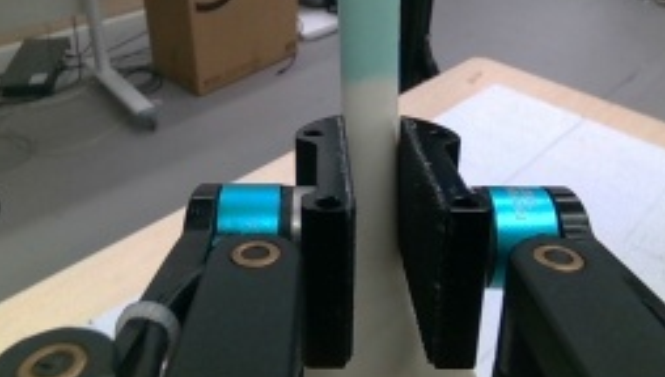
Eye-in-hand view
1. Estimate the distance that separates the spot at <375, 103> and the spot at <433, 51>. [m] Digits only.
2.5
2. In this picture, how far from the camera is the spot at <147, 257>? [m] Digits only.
0.5
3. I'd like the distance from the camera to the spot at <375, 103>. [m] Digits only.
0.1
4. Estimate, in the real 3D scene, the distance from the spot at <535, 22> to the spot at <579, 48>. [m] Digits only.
0.3
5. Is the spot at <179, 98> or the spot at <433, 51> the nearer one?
spot at <179, 98>
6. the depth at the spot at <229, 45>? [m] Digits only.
2.0
